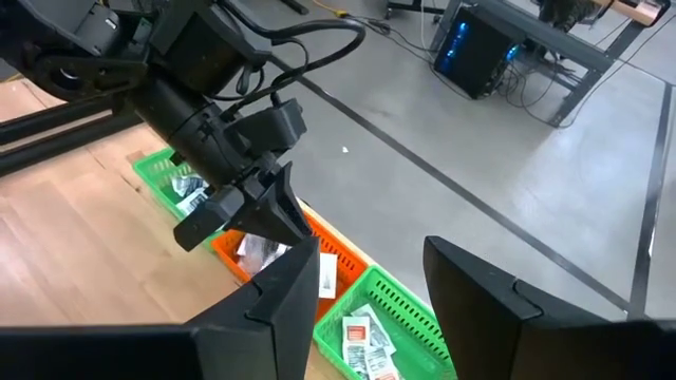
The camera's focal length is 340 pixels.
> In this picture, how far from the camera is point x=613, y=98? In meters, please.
Looks like 3.129 meters.
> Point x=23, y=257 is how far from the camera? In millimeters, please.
That's 377 millimeters.
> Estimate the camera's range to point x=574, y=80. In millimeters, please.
Close to 2652 millimeters.
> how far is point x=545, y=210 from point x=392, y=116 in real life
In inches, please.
I get 41.8 inches.
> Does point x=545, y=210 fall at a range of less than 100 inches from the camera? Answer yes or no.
Yes.
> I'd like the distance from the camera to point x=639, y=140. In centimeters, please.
Roughly 272.4 centimeters from the viewpoint.
